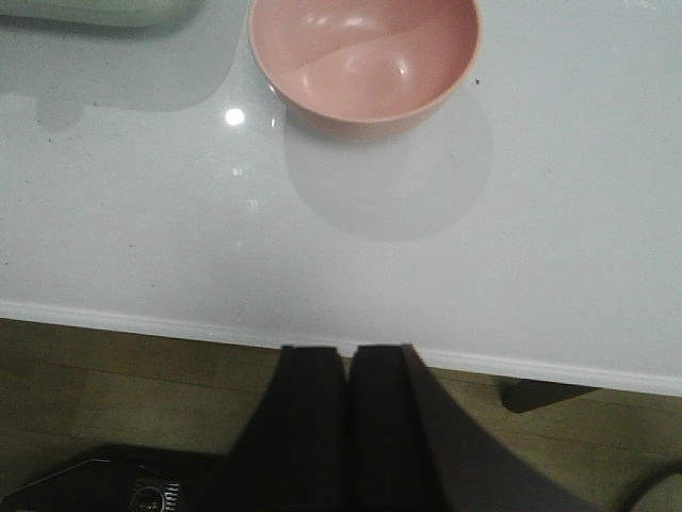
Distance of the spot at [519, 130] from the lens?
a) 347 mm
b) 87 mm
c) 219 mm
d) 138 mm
a
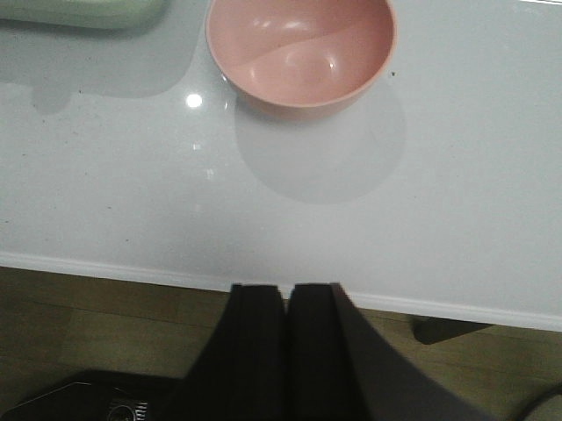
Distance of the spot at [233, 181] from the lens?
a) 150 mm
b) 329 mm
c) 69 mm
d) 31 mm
b
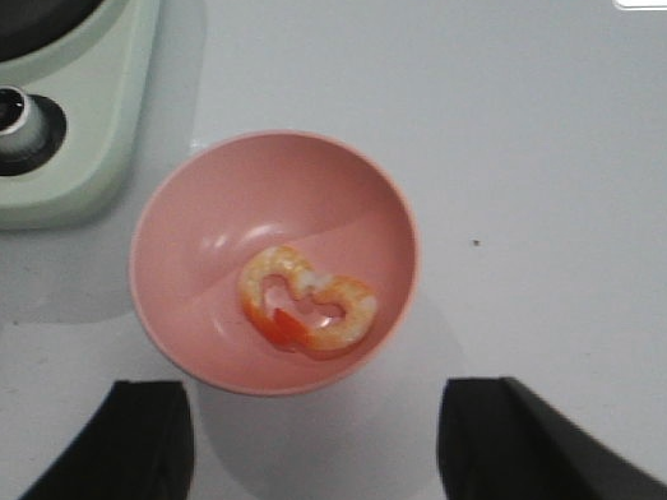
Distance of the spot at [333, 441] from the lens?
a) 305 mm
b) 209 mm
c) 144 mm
a
